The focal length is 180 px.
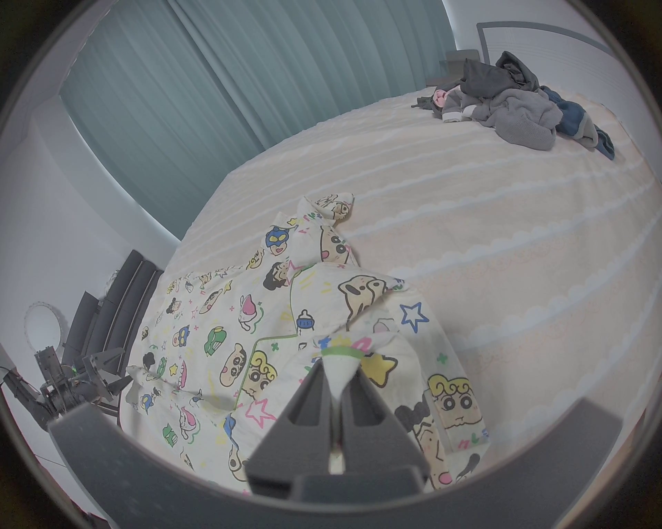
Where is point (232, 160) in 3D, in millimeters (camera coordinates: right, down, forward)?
(-840, -896, 1276)

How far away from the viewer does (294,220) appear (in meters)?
0.288

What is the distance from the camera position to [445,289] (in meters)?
0.146

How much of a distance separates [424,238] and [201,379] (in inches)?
13.03

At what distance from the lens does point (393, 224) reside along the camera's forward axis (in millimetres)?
215

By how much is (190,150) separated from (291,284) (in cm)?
181.8

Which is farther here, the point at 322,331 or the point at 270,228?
the point at 270,228

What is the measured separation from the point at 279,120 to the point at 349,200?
1322 mm

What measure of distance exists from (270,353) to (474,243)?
234 mm

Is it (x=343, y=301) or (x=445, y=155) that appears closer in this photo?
(x=343, y=301)

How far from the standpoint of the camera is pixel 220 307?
0.806ft

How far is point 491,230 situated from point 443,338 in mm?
133

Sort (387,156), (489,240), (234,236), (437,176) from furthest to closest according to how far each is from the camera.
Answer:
(234,236), (387,156), (437,176), (489,240)

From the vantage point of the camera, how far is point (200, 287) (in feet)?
0.981

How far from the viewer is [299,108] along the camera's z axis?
101.1 cm

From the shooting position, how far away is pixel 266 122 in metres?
1.064

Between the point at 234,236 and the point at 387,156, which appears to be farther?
the point at 234,236

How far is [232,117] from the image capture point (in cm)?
99.5

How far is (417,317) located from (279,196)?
0.393 m

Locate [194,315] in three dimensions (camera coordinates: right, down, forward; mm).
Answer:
(-244, 90, 267)

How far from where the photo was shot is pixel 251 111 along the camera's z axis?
0.974 m

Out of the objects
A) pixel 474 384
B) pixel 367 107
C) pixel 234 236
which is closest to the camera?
pixel 474 384

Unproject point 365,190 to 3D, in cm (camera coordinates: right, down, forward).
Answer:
(5.8, -12.3, 28.1)
